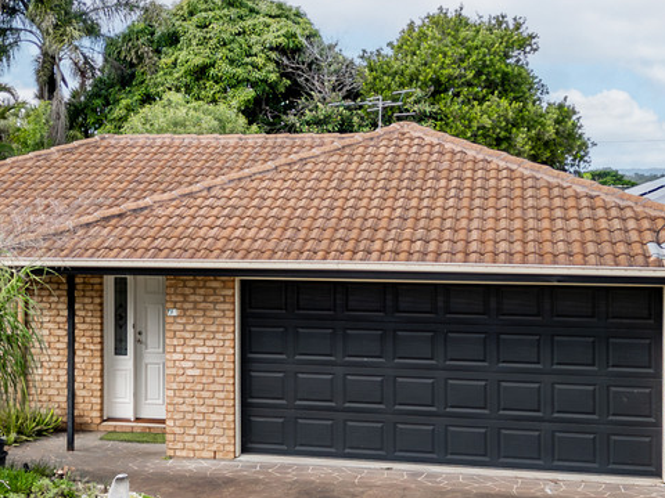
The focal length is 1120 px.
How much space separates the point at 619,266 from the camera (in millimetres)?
12630

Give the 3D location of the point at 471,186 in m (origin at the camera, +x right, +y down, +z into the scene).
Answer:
(1.88, -0.85, 15.61)

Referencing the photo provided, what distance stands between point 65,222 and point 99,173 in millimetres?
3104

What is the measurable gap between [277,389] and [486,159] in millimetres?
4885

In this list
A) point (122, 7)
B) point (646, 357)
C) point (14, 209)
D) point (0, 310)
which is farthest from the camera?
point (122, 7)

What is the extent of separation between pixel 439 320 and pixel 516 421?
1.52 m

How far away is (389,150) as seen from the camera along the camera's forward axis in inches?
679

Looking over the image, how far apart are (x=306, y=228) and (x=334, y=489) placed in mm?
3483

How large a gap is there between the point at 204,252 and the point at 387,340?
2.52 metres

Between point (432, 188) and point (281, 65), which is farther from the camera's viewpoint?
point (281, 65)

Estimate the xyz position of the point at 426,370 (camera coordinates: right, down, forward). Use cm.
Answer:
(113, 150, 1384)

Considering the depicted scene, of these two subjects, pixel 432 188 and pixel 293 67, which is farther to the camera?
pixel 293 67

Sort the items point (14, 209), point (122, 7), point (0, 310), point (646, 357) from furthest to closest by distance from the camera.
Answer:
point (122, 7)
point (14, 209)
point (646, 357)
point (0, 310)

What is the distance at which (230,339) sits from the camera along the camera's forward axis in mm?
14127

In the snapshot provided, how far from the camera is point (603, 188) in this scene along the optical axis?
15.6 m

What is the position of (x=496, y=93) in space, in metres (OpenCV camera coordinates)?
(6.31, -6.03, 44.69)

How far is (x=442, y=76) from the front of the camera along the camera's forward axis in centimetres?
4363

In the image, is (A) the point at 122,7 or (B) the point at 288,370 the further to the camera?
(A) the point at 122,7

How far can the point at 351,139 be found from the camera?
1794cm

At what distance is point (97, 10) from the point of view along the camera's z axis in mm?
38279

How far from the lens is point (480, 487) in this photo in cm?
1278

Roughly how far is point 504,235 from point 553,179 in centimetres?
226

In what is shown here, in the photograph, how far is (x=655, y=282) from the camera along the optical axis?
13027mm
